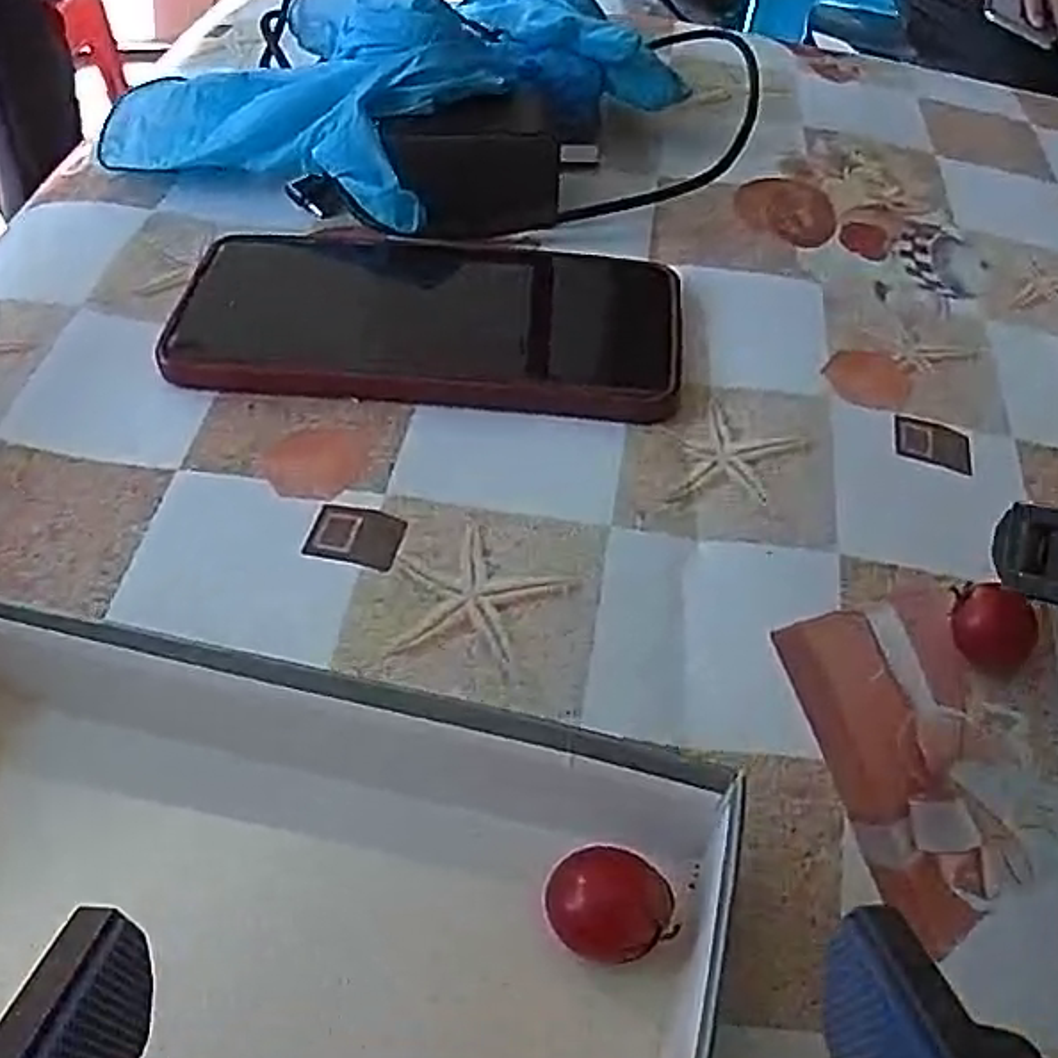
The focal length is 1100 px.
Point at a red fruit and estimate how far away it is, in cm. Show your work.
Location: (602, 900)
Opposite edges: (562, 860), (651, 948)
Size in the image = √((651 − 562)² + (948 − 860)²) = 125 px
True size ≈ 2.5 cm
Depth = focal length × true size / size in the image = 1100 × 2.5 / 125 = 22.0 cm
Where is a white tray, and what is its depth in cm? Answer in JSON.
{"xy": [326, 852], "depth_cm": 23.0}
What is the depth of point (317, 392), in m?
0.32
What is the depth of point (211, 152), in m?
0.38
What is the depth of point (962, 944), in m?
0.22
